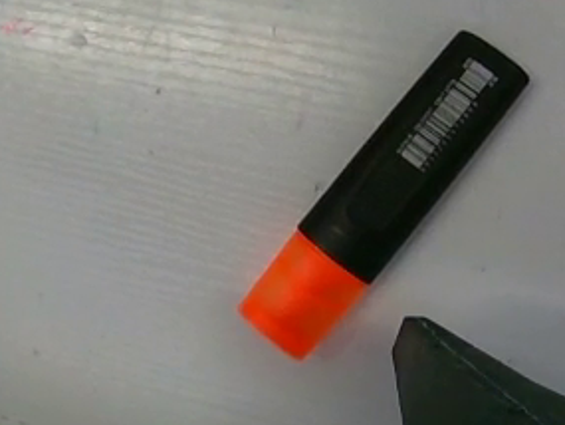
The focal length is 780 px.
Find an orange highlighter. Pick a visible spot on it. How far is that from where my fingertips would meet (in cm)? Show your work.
Where the fingertips would meet: at (175, 335), depth ≈ 14.9 cm
Orange highlighter: at (419, 149), depth ≈ 21.7 cm
Forward = object depth - fingertip depth = 21.7 - 14.9 = 6.8 cm
Right of the fingertips ≈ 6.5 cm
Down from the fingertips ≈ -4.3 cm
Total distance = √(forward² + right² + down²) = √(6.8² + 6.5² + (-4.3)²) = 10.3 cm
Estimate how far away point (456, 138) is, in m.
0.21
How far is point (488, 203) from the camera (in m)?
0.23
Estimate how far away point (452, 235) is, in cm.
22.9
